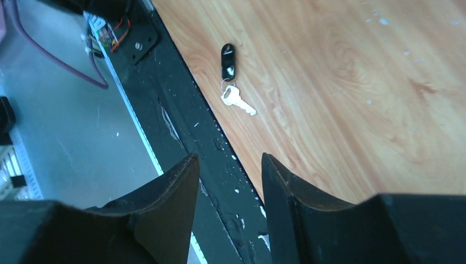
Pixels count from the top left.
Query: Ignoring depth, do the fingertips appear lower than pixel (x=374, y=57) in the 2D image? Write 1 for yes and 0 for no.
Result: 1
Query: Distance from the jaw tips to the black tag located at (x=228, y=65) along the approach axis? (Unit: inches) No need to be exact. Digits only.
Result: 7
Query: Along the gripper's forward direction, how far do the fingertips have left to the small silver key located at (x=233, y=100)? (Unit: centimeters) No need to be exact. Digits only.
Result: 14
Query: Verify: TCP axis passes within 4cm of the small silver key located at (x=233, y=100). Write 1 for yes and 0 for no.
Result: 0
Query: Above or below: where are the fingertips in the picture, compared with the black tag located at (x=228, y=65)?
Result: below
